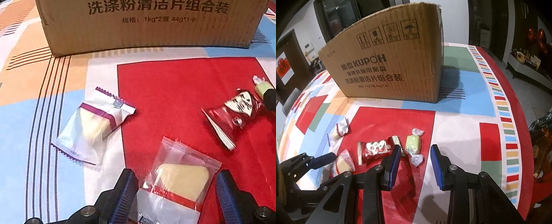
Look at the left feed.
- distance camera the purple-banded packet seen at (95, 125)
a. 22.3 cm
b. 5.7 cm
c. 14.1 cm
d. 9.0 cm
- c. 14.1 cm
- Identify whichever of the yellow cake seen at (178, 185) and the spot at pixel (15, 37) lies farther from the camera.
a. the spot at pixel (15, 37)
b. the yellow cake seen at (178, 185)
- a. the spot at pixel (15, 37)
- I need to know which of the spot at pixel (256, 178) and the spot at pixel (20, 141) is farther from the camera.
a. the spot at pixel (20, 141)
b. the spot at pixel (256, 178)
- a. the spot at pixel (20, 141)
- Tell me which of the red packet seen at (235, 112) and the spot at pixel (224, 206) is more distant from the lens.
a. the spot at pixel (224, 206)
b. the red packet seen at (235, 112)
- b. the red packet seen at (235, 112)
- How far do you reckon the purple-banded packet seen at (95, 125) is from the spot at pixel (217, 125)?
a. 8.8 cm
b. 2.9 cm
c. 5.0 cm
- a. 8.8 cm
- which one is more distant the spot at pixel (210, 213) or the spot at pixel (217, 125)
a. the spot at pixel (217, 125)
b. the spot at pixel (210, 213)
- a. the spot at pixel (217, 125)
- Estimate how far from the lens the spot at pixel (61, 201) is.
a. 11.9 cm
b. 19.2 cm
- a. 11.9 cm
- how far apart the yellow cake seen at (178, 185) and the spot at pixel (15, 37)
a. 16.5 cm
b. 31.7 cm
- b. 31.7 cm
